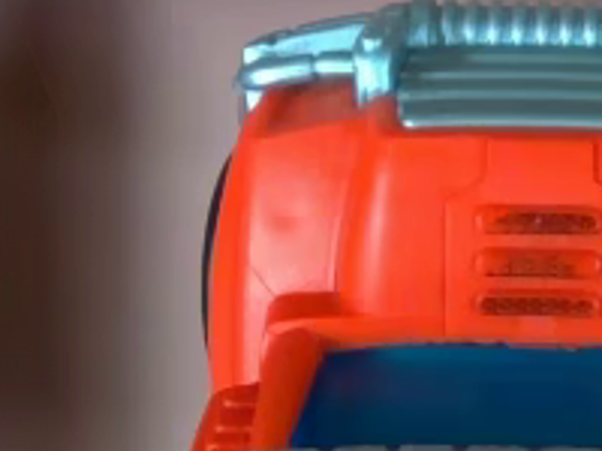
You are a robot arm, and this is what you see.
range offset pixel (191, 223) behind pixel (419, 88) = 14.6cm
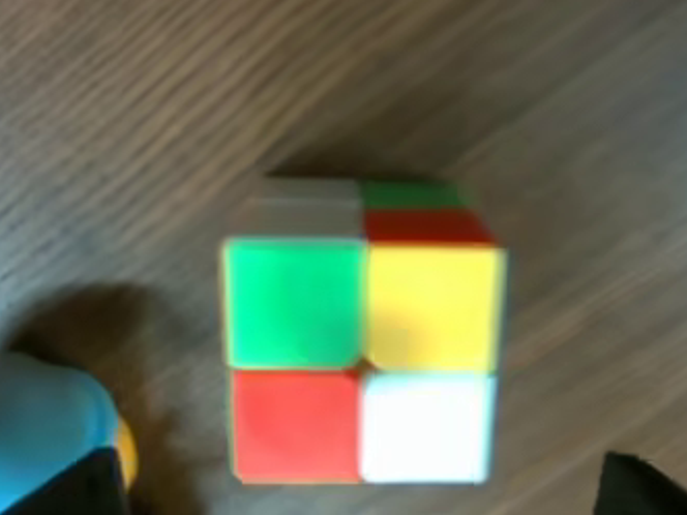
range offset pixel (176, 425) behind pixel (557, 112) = 2.8cm
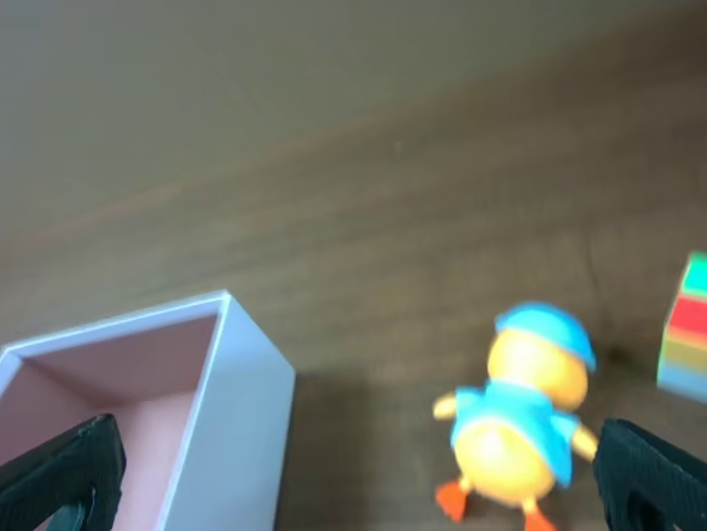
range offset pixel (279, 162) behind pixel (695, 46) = 15.0cm
